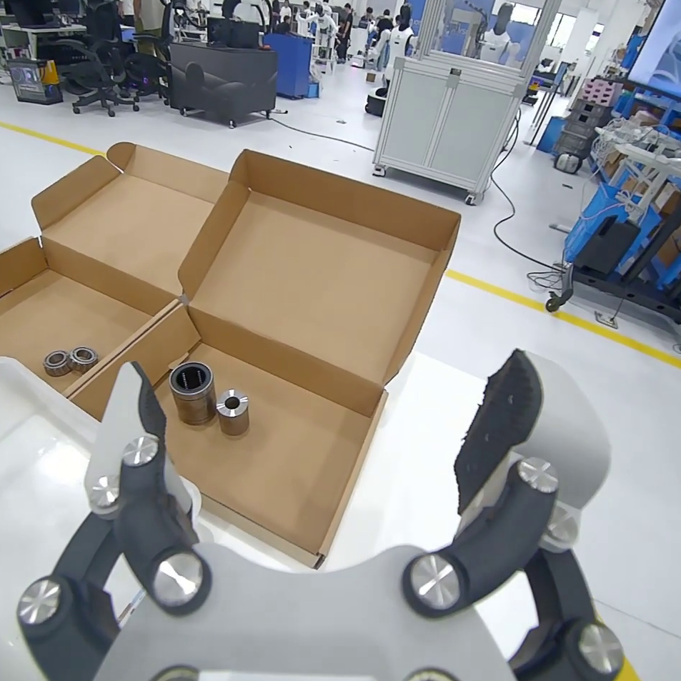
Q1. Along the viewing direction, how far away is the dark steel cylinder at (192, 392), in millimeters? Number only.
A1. 395

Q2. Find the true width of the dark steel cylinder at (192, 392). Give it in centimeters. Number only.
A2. 4.6

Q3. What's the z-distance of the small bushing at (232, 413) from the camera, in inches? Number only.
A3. 16.1

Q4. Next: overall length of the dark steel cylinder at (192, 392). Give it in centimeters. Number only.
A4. 8.3

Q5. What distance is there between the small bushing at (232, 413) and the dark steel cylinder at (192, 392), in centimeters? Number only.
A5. 5.2

